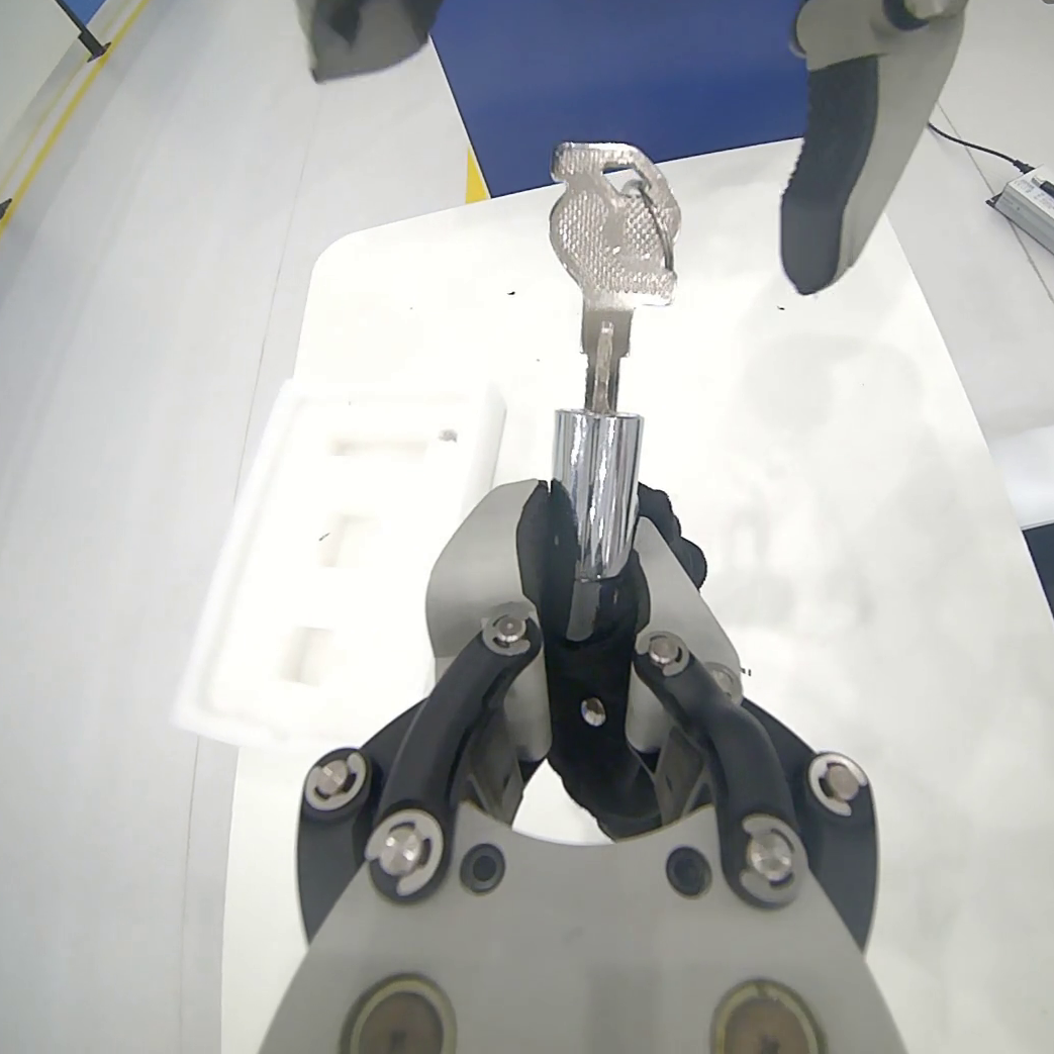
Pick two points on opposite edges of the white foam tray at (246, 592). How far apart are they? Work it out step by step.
Physical span ≈ 29.6 cm
Edges: (280, 750), (400, 382)
Span in pixels = √((400 - 280)² + (750 - 382)²) = 387 px
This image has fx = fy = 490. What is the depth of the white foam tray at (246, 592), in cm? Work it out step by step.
Distance from the camera = focal length · physical span / span in pixels = 490 · 29.6 / 387 = 37.5 cm
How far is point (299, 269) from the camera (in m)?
1.43
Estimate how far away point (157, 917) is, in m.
0.89
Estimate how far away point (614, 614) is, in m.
0.11
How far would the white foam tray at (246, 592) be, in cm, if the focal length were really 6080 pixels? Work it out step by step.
Distance from the camera = focal length · physical span / span in pixels = 6080 · 29.6 / 387 = 465.0 cm
